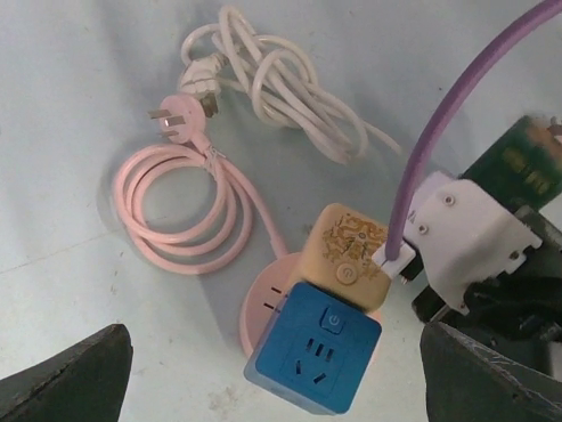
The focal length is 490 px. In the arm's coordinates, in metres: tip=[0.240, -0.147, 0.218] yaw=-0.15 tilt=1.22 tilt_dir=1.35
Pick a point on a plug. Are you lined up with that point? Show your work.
Plug: at (309, 362)
Where the gripper would land if lowered straight down: (221, 394)
Error right in the image ~ 0.042 m
Error up in the image ~ 0.010 m
Image right, in the arm's axes = (cos(yaw), sin(yaw)) = (cos(-0.15), sin(-0.15)) = (0.989, -0.149)
Image up, in the arm's axes = (-sin(yaw), cos(yaw)) = (0.149, 0.989)
Move = error right * image right + error up * image up = 0.042 * (0.989, -0.149) + 0.010 * (0.149, 0.989) = (0.043, 0.004) m
New position = tip + move = (0.240, -0.147) + (0.043, 0.004) = (0.283, -0.143) m
Length of the move = sqrt(0.043**2 + 0.004**2) = 0.043 m
Lined up (within 0.02 m)? 0.043 >= 0.02, so no
